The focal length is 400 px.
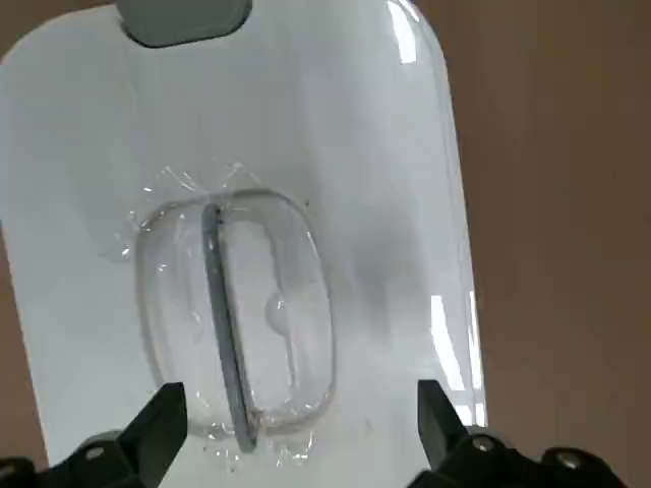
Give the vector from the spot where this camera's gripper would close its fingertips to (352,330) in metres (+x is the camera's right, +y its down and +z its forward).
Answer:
(0.021, -0.012, 0.040)

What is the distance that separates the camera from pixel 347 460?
0.658 ft

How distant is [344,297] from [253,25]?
137 mm

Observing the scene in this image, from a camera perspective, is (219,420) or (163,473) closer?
(163,473)

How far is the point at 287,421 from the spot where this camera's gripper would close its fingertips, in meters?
0.062

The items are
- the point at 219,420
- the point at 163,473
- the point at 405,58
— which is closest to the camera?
the point at 163,473

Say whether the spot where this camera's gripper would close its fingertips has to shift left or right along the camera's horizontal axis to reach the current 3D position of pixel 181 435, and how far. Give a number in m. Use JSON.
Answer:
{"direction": "left", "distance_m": 0.041}

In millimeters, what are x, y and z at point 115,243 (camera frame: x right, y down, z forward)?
(-110, -1, 203)

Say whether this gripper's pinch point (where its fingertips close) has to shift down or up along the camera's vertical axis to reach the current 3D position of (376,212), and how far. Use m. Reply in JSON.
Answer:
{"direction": "up", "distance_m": 0.070}

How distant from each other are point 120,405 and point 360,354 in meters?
0.133

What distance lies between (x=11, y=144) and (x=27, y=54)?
46 millimetres

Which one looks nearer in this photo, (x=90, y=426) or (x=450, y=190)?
(x=450, y=190)

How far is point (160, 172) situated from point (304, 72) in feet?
0.288

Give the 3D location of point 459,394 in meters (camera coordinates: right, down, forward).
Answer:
(0.065, 0.074, 0.193)

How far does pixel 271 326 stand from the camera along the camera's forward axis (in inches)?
7.86

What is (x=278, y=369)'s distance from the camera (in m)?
0.202

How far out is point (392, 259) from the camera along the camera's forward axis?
19.1 centimetres

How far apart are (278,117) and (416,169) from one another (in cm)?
7.1

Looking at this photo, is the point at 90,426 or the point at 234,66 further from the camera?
the point at 90,426

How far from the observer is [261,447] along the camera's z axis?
0.205 metres

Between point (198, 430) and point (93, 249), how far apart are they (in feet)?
0.363

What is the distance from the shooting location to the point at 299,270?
19.6 cm

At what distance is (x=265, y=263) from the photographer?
197 millimetres

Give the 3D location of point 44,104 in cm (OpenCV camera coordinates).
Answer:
(-14.4, -7.2, 19.9)

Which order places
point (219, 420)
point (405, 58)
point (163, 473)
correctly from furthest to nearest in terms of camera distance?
point (219, 420) → point (405, 58) → point (163, 473)

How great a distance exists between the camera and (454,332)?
0.192m

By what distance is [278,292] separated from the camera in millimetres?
198
